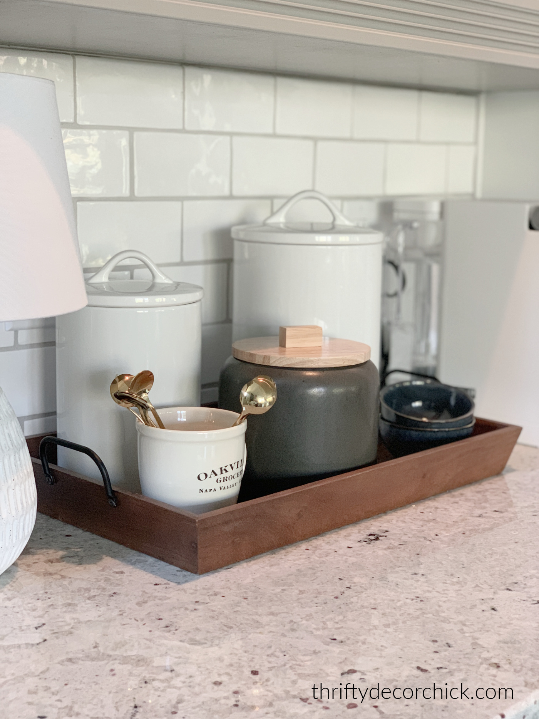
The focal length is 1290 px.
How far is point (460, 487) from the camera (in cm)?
133.1
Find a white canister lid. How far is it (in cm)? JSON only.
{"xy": [307, 228], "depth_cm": 139.9}
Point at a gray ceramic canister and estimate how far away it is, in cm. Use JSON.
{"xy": [305, 421], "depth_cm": 117.8}
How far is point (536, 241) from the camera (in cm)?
149.2
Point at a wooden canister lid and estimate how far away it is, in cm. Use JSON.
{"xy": [301, 354], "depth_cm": 121.5}
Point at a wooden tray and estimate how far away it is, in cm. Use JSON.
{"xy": [272, 511], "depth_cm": 113.7}
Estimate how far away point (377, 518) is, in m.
1.24
